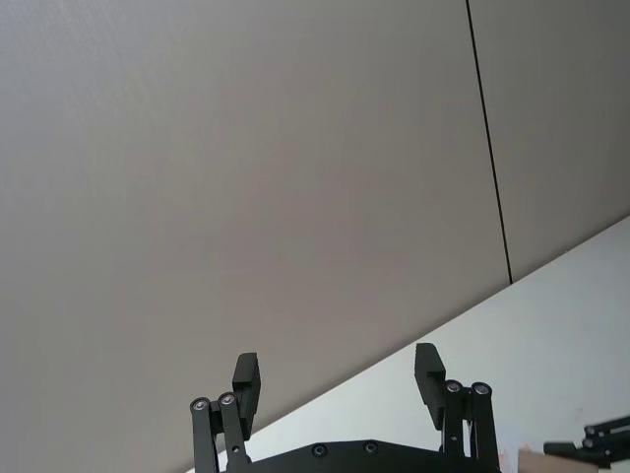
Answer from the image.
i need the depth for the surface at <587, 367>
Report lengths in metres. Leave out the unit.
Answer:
0.369
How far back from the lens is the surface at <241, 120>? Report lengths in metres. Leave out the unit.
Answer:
0.355
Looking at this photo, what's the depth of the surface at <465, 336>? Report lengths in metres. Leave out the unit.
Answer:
0.456
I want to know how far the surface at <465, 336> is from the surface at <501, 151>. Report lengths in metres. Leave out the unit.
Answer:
0.239
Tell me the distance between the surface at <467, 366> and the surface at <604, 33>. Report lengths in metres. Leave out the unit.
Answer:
0.506
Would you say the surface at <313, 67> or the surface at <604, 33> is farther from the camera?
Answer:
surface at <604, 33>
